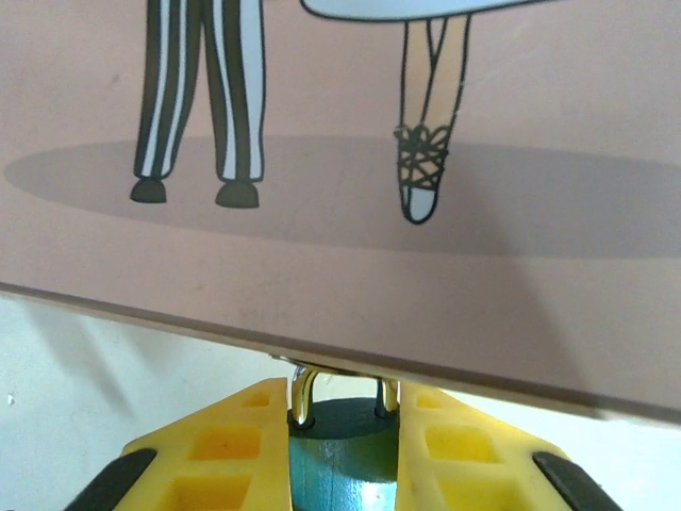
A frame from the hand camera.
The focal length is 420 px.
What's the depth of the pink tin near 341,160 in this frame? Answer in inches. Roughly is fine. 2 inches
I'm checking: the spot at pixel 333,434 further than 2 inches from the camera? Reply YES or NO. YES
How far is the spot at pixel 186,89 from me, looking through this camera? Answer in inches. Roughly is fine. 2 inches
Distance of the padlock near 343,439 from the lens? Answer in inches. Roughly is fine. 3 inches
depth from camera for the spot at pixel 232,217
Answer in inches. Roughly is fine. 2 inches
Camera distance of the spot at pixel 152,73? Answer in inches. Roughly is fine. 2 inches
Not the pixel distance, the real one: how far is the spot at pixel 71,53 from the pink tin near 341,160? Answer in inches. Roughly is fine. 2 inches
